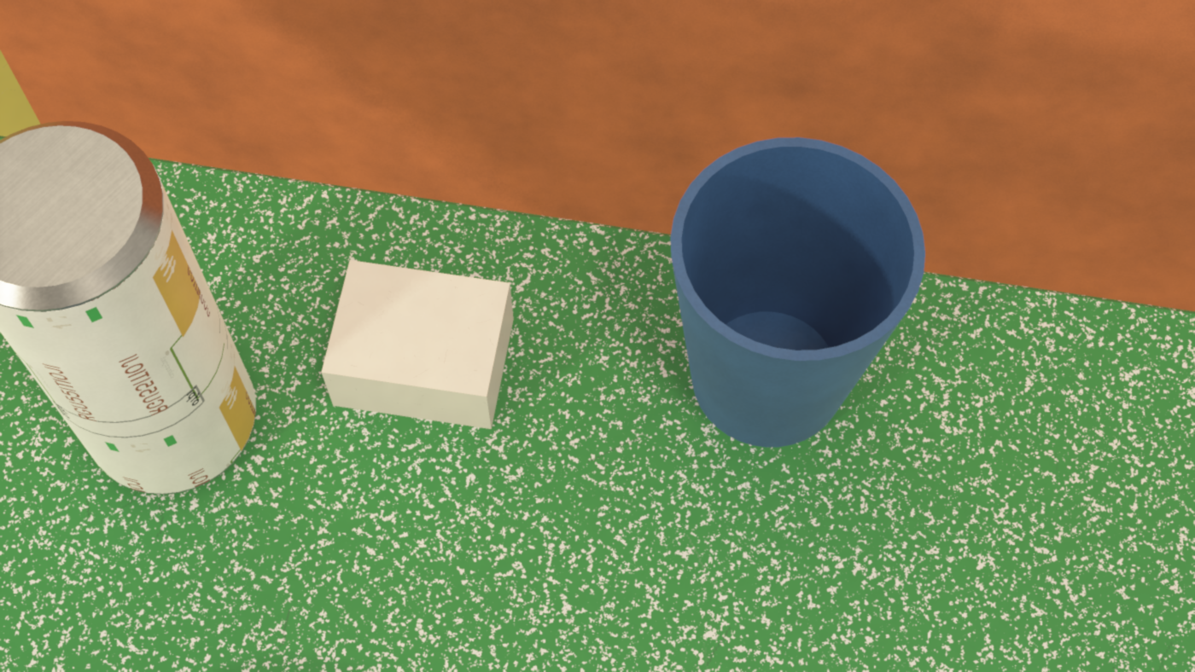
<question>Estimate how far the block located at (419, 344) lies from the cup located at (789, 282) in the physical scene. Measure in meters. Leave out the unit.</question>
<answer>0.116</answer>
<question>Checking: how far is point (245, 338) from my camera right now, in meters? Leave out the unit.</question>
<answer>0.540</answer>
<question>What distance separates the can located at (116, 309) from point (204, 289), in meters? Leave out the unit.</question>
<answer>0.048</answer>
